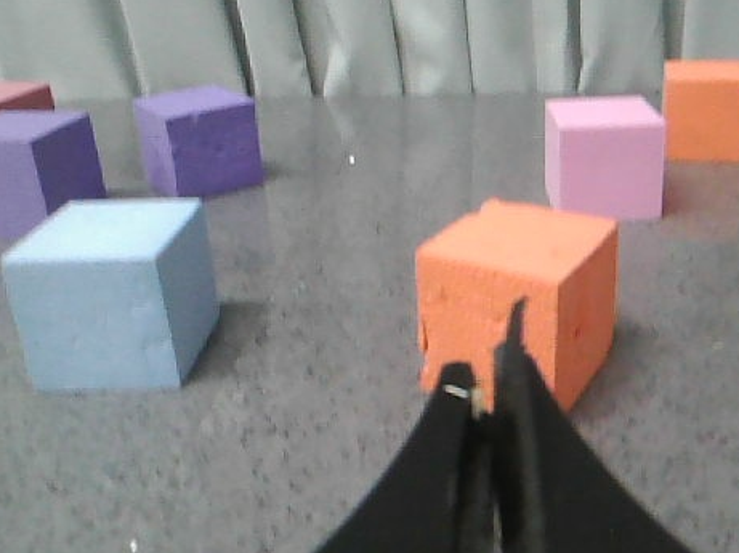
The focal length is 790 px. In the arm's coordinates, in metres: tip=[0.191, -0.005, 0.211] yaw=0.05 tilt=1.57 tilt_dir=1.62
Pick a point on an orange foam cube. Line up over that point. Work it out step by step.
Orange foam cube: pixel (510, 252)
Going straight down, the gripper lands: below the image
Offset right in the image ≈ 0.005 m
Offset up in the image ≈ 0.173 m
Image right, in the arm's axes = (cos(yaw), sin(yaw)) = (cos(0.05), sin(0.05)) = (0.999, 0.050)
Image up, in the arm's axes = (-sin(yaw), cos(yaw)) = (-0.050, 0.999)
Move = offset right × image right + offset up × image up = 0.005 × (0.999, 0.050) + 0.173 × (-0.050, 0.999) = (-0.004, 0.173) m
Goal = tip + move = (0.191, -0.005) + (-0.004, 0.173) = (0.187, 0.168) m
Length of the move = √((-0.004)² + 0.173²) = 0.173 m
Lined up before the move (within 0.02 m)? 0.173 ≥ 0.02, so no
